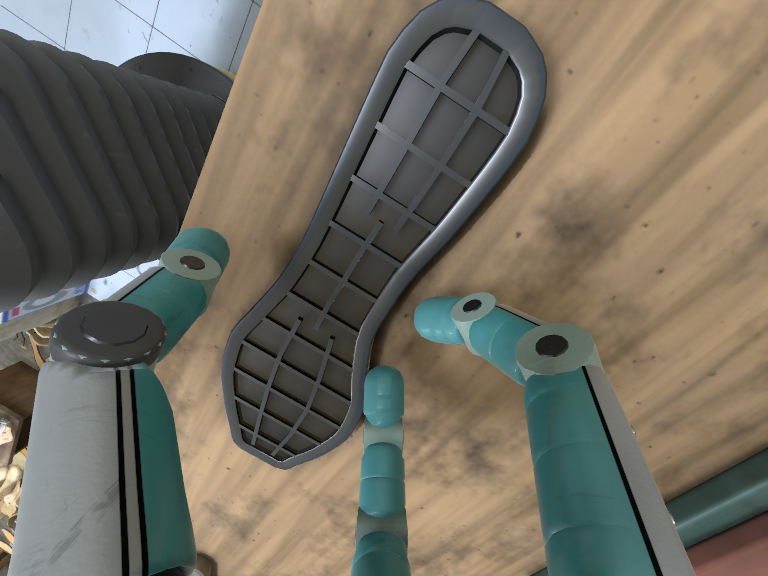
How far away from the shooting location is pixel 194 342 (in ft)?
0.61

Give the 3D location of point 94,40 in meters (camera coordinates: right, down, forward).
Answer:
(-0.888, -0.759, 0.953)

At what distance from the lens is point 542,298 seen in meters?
0.14

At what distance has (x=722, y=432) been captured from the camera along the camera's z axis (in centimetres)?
15.6

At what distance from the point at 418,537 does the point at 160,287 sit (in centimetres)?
24.1

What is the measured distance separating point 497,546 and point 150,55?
1067 millimetres

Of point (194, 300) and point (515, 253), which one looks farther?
point (515, 253)

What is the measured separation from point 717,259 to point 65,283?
1.938 ft

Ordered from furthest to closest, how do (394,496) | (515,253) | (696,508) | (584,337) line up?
(696,508)
(515,253)
(394,496)
(584,337)

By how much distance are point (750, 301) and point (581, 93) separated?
11.5 cm

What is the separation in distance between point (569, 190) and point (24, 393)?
7.447 ft

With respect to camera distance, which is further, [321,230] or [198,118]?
[198,118]

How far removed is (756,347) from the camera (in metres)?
0.14

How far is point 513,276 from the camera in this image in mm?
143

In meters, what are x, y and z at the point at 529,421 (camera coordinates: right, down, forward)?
(0.031, 0.029, 0.066)

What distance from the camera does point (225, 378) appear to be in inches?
7.01

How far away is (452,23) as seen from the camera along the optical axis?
0.10 m

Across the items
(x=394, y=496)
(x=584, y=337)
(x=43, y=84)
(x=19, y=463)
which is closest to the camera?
(x=584, y=337)

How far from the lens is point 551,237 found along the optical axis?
0.13 metres

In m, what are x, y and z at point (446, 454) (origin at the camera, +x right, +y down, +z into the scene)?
(0.038, 0.101, 0.188)

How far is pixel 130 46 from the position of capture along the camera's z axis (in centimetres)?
94.4

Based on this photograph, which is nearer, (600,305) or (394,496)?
(394,496)

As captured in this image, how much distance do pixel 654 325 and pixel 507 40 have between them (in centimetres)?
13.5
